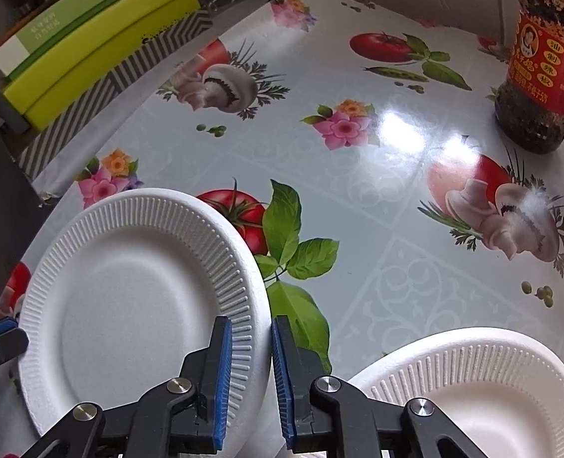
> Tell me the distance from the viewpoint to point (181,235). Measure in centimetres.
about 15.2 cm
> Tell me the distance from the viewpoint to point (131,174). Measure in centimetres.
about 21.1 cm
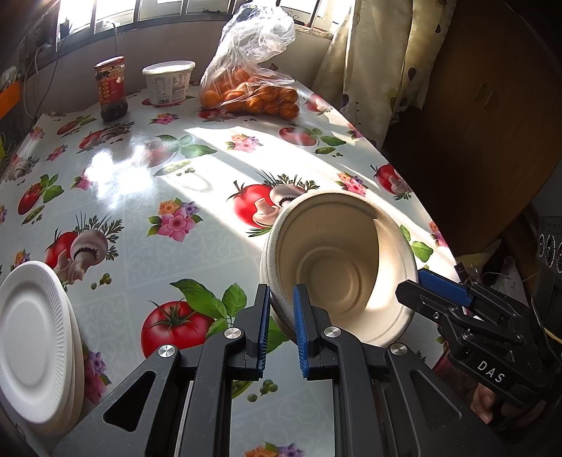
> Tell me the distance from the viewpoint to point (321,132). Measure in centimetres.
about 39.1 cm
> Tell me the distance from the viewpoint to point (107,289). Measure in centimetres.
about 14.8 cm
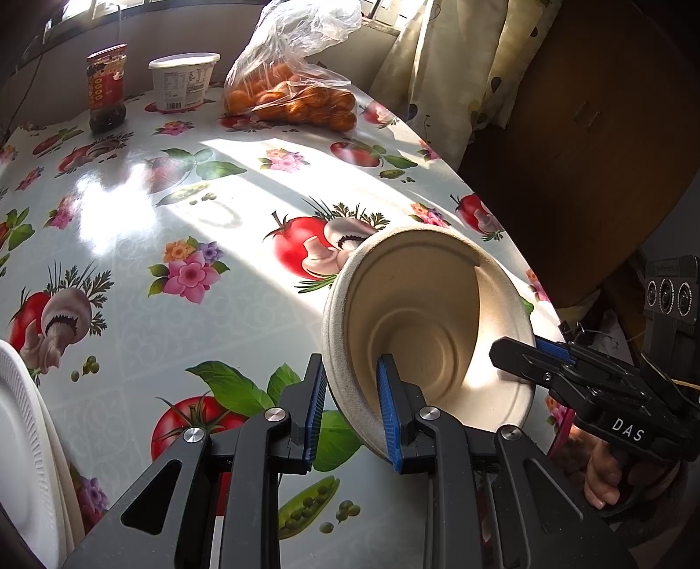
> Tell me the distance from the viewpoint to point (200,170). Measure in centimetres.
about 22.4 cm
> Tell me the distance from the viewpoint to point (400,456). Measure in centimetres.
about 6.4 cm
